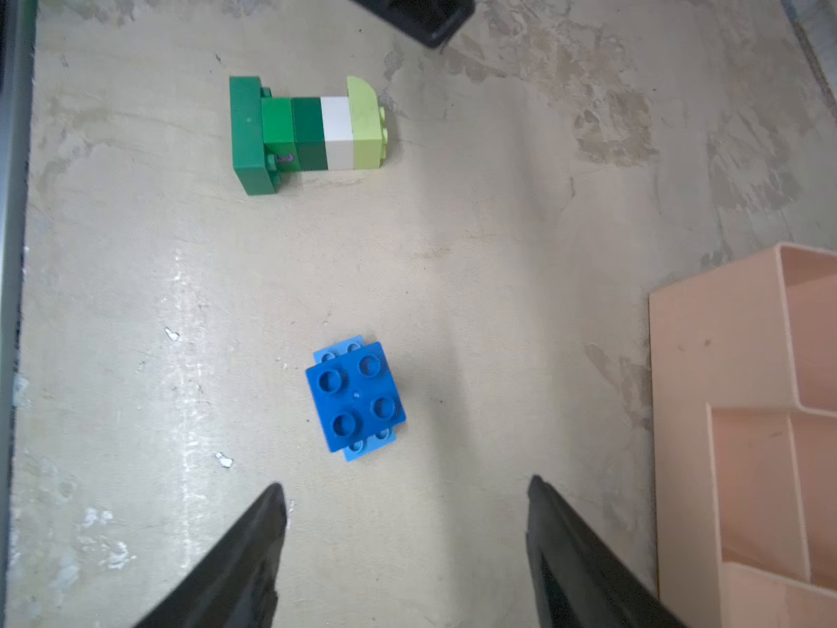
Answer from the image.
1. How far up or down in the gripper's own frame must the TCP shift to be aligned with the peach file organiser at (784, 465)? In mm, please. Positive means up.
-72
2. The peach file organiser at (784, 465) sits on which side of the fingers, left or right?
right
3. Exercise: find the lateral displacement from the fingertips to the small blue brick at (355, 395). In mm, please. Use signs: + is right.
-21
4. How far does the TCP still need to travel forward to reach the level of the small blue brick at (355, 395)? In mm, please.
46
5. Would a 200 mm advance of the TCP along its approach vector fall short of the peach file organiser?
no
